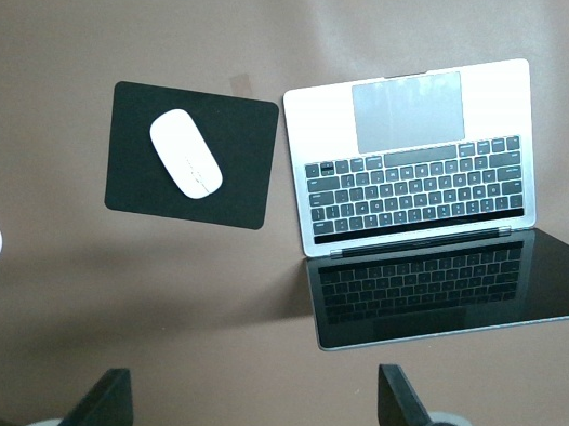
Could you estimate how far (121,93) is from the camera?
1.698ft

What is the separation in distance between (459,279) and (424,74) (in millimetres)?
251

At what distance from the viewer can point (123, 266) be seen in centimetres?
55.0

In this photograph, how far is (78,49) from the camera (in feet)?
1.67

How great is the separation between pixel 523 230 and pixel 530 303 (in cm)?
19.3

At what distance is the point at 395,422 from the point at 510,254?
418mm

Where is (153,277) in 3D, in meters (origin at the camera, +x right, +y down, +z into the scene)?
(-0.174, 0.085, 0.552)

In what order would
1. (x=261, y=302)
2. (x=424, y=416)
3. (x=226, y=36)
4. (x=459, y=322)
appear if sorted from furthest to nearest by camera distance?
(x=261, y=302), (x=226, y=36), (x=459, y=322), (x=424, y=416)

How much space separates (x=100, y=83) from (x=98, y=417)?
483 mm

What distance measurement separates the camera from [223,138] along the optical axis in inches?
20.70

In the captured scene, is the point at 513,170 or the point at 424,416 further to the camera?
the point at 513,170

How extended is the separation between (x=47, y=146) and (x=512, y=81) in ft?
1.92

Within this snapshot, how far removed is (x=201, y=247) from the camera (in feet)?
1.79

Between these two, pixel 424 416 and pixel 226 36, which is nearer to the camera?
pixel 424 416

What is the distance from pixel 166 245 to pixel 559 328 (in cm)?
53.9

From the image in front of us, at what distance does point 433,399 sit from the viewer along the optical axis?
1.891ft

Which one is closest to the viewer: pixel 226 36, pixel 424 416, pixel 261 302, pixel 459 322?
pixel 424 416

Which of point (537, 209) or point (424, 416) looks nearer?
point (424, 416)

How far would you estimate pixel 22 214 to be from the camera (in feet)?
1.77

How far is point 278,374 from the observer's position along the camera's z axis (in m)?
0.57

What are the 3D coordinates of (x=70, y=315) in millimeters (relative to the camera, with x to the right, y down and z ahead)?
(-288, 138, 560)

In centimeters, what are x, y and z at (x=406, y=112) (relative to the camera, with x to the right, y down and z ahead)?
(15.0, -12.3, 51.7)

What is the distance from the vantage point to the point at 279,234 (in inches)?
21.40
